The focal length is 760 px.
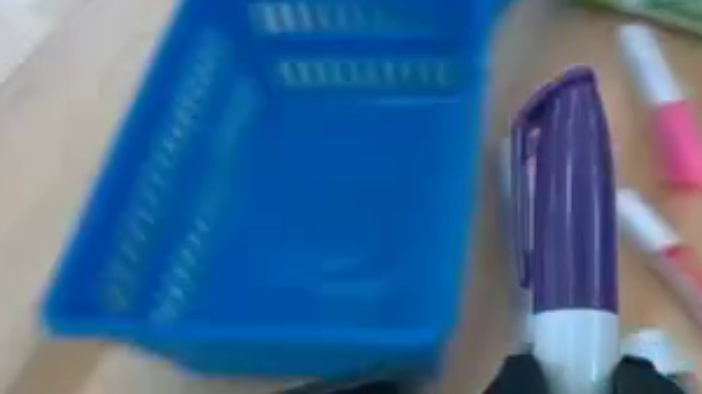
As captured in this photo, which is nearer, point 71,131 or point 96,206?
point 96,206

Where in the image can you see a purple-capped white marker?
(563, 236)

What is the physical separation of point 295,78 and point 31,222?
4.62 inches

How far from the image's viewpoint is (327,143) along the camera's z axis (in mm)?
316

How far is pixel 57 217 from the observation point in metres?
0.326

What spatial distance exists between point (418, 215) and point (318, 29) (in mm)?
85

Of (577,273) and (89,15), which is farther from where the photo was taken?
(89,15)

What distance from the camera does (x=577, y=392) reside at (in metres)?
0.095

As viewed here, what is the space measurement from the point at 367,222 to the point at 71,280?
102mm

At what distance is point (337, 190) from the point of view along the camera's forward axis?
0.300 meters

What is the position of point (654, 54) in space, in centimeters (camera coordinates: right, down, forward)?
(12.2, -5.8, 29.4)

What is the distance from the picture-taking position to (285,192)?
1.003ft

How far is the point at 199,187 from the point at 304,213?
0.125 feet

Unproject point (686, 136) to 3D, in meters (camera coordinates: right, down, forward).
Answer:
(0.125, -0.024, 0.267)

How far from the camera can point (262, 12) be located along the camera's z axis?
30.9 cm

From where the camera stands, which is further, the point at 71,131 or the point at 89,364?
the point at 71,131

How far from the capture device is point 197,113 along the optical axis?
29.1cm

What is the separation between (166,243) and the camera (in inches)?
10.62
